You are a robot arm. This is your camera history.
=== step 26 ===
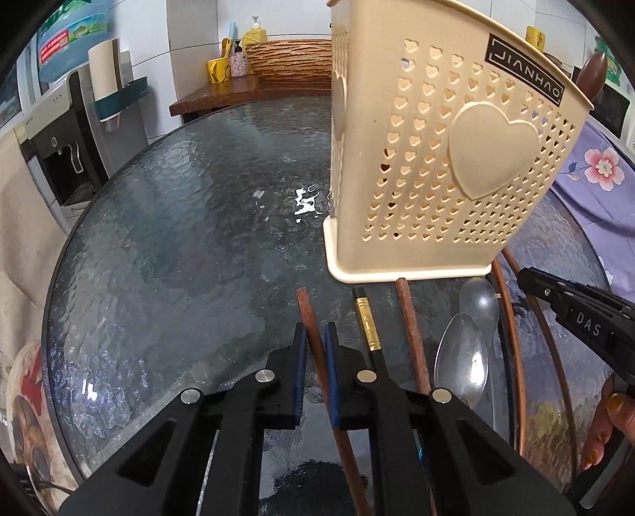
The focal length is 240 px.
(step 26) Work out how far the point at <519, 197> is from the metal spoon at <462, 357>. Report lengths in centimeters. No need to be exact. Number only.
10
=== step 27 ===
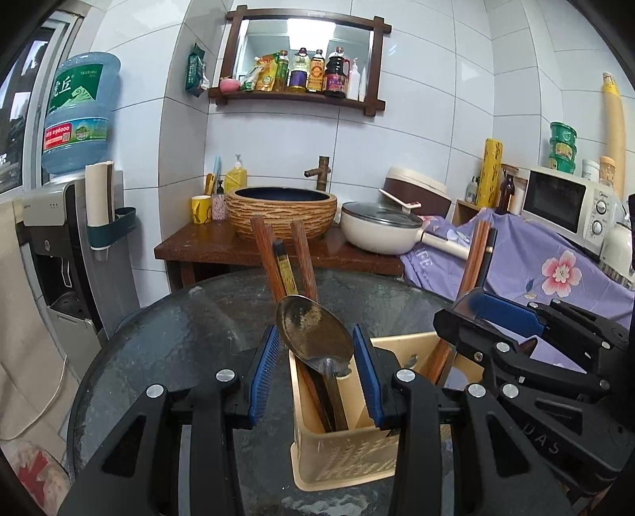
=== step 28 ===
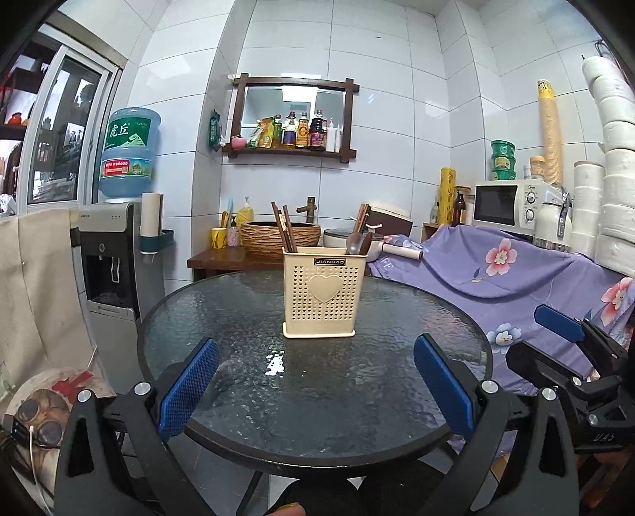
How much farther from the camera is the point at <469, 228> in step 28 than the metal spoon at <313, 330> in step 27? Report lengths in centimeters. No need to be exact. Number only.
91
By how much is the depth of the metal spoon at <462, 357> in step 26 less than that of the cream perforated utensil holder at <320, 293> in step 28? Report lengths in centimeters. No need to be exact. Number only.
31
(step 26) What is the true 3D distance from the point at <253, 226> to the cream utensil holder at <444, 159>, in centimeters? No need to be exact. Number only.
14
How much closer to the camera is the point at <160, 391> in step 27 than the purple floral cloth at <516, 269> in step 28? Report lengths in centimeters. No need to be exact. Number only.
62
